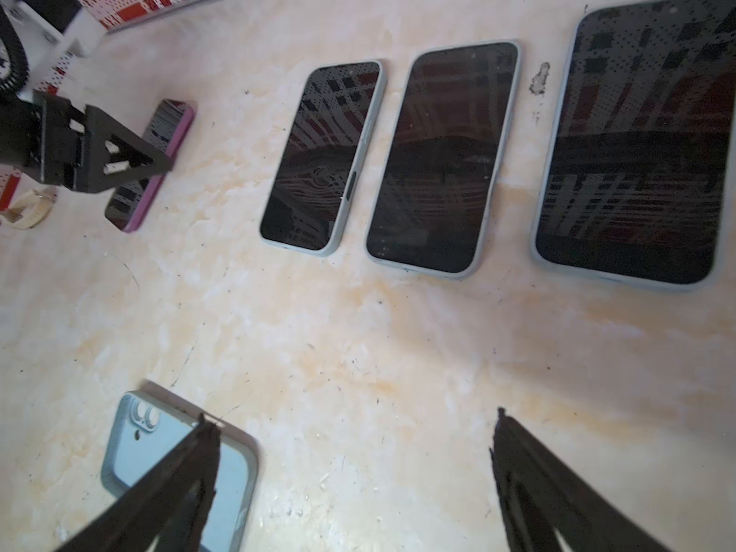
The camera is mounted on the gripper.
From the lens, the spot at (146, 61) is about 40.1 centimetres away.
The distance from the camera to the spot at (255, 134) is 28.6 centimetres.
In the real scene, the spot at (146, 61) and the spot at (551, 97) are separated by 49.4 centimetres, point to point.
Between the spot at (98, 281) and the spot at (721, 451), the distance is 49.1 centimetres.
